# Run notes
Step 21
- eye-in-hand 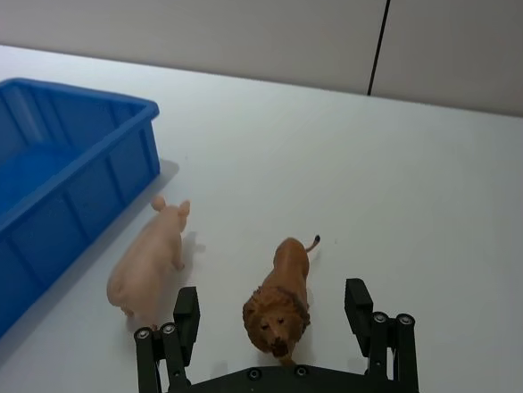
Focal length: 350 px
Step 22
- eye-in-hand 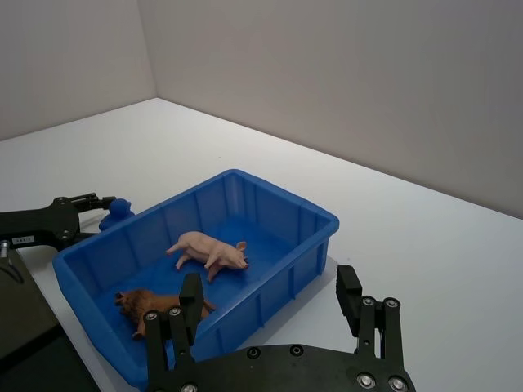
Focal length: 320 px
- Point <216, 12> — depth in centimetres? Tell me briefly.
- It's roughly 67.2 centimetres from the lens.
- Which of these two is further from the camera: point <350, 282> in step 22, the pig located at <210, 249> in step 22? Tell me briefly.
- The pig located at <210, 249> in step 22.
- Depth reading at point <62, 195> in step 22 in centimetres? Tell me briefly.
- Depth: 54.7 centimetres.
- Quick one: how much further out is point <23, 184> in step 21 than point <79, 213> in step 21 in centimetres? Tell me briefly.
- My estimate is 7.5 centimetres.
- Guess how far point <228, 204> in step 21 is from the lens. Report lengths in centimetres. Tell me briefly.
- That's 32.5 centimetres.
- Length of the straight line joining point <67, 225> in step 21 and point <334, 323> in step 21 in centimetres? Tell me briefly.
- ~20.1 centimetres
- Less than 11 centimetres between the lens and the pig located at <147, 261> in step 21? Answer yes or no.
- No.
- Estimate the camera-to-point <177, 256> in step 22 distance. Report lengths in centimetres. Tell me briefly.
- The camera is 40.1 centimetres from point <177, 256> in step 22.
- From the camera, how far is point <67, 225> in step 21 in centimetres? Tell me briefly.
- Looks like 25.4 centimetres.
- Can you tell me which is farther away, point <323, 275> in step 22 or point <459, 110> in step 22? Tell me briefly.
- The more distant is point <459, 110> in step 22.
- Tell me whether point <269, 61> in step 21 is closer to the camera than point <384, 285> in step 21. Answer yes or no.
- No.
